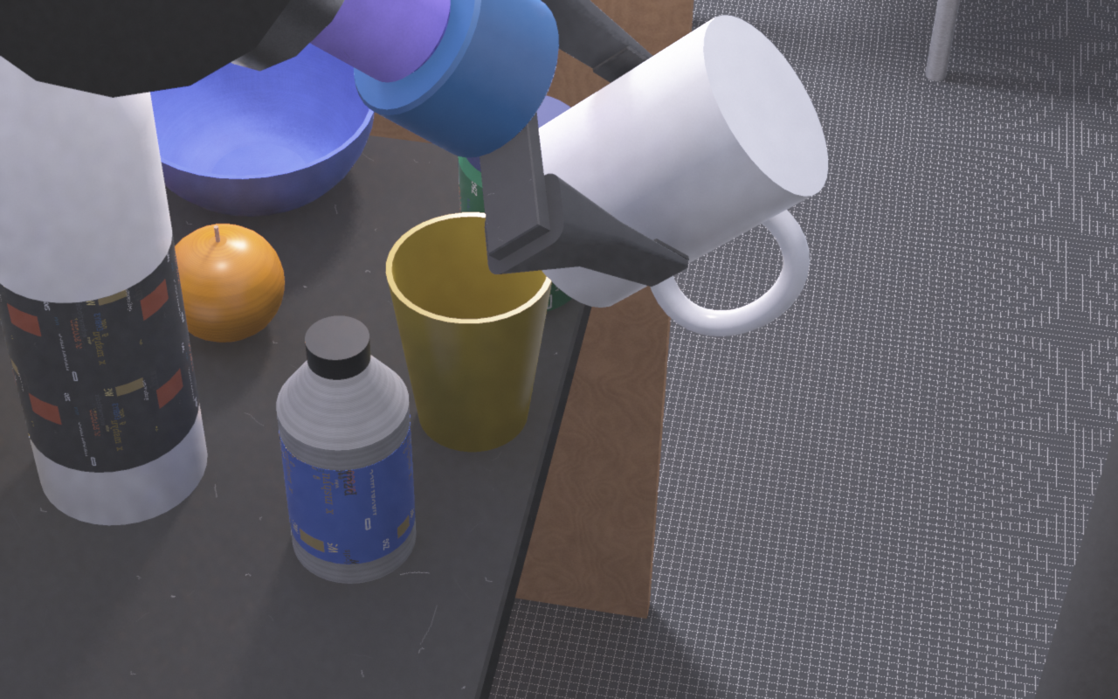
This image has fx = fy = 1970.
sensor-to-mug at column 696, row 164 distance	68.4 centimeters
farther from lens, the surface at column 647, row 357 or the bottle at column 347, row 457	The surface at column 647, row 357
the bowl at column 262, row 134 observed depth	124.5 centimeters
camera proximity the surface at column 507, row 184 vs the surface at column 249, row 688	The surface at column 507, row 184
camera-to-cup at column 466, row 356 distance	99.3 centimeters
the surface at column 936, row 630 depth from viewpoint	195.7 centimeters
camera distance the surface at column 810, row 376 minus the surface at column 473, row 320	124.2 centimeters
depth to the surface at column 219, row 148	123.4 centimeters
